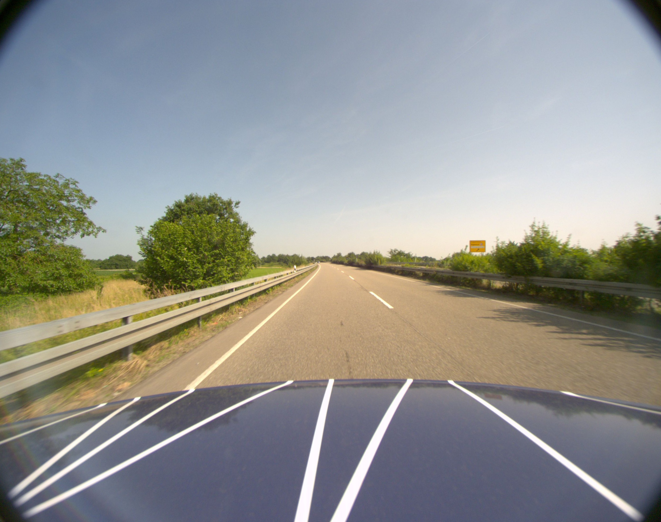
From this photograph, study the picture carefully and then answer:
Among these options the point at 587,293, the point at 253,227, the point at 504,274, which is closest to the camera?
the point at 587,293

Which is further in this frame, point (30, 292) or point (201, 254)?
point (30, 292)

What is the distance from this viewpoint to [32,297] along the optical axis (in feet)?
57.4

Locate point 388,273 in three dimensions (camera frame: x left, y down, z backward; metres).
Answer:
(-6.98, 1.17, -28.71)

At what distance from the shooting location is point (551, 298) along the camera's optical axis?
306 inches

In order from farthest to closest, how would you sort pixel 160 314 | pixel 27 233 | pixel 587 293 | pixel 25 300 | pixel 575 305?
pixel 27 233 → pixel 25 300 → pixel 575 305 → pixel 587 293 → pixel 160 314

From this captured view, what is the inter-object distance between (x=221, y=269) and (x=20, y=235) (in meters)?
22.1

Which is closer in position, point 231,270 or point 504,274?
point 504,274

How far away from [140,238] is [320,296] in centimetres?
833

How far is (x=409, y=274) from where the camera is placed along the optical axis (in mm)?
21720

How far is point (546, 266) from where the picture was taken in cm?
783

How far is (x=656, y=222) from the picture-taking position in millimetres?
4980

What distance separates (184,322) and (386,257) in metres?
32.1

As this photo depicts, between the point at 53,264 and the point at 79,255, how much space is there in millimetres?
2261

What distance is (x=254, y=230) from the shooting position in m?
45.9

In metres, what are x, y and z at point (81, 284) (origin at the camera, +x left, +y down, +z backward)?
(24.53, 2.01, -22.74)

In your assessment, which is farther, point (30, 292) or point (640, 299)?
point (30, 292)

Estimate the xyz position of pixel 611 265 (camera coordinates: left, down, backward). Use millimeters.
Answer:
(-7257, 48, -6023)

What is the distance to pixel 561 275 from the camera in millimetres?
7169

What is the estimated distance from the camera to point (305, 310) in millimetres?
8080

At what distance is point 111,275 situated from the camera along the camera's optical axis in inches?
1660

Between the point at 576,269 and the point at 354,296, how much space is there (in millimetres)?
7364

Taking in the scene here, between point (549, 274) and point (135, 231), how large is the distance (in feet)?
51.5
